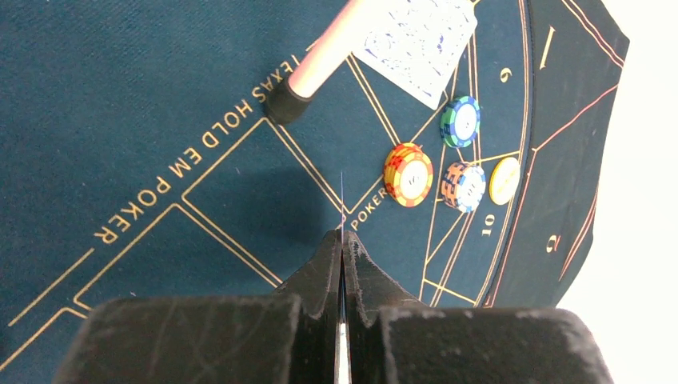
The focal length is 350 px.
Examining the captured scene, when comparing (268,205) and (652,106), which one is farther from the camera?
(652,106)

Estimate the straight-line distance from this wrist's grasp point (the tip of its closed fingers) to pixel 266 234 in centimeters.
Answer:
6.9

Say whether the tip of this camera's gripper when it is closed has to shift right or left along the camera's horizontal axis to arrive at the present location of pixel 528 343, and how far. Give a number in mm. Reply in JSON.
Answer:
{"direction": "right", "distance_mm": 19}

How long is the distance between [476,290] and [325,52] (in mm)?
316

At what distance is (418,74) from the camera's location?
24.4cm

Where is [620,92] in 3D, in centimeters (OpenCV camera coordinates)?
(41.0, -15.5, 51.1)

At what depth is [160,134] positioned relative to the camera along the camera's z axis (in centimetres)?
15.6

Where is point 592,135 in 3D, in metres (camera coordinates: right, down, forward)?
(0.346, -0.086, 0.481)

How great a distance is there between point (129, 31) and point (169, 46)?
0.051 feet

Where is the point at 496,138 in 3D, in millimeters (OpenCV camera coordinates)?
(141, -54, 324)

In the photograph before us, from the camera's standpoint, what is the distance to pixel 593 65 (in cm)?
43.0

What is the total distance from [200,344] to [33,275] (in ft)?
0.522

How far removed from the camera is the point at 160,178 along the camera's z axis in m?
0.161

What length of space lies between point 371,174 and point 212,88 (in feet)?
0.382

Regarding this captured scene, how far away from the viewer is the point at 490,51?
0.944 feet

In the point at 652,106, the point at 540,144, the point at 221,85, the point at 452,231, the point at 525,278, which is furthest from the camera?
the point at 652,106

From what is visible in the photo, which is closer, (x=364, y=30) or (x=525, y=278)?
(x=364, y=30)

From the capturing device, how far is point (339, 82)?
0.208 meters

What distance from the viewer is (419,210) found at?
0.924 ft

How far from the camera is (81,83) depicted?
0.445 feet

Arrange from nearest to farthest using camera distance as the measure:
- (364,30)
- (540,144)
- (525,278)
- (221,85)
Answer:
1. (364,30)
2. (221,85)
3. (540,144)
4. (525,278)

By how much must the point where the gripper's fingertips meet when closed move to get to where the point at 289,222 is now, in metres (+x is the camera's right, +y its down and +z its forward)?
(-0.032, -0.011, 0.062)

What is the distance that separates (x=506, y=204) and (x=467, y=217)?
0.231ft

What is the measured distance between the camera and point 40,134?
13.2cm

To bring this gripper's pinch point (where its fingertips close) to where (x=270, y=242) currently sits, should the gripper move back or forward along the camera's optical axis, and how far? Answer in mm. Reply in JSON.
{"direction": "forward", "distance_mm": 57}
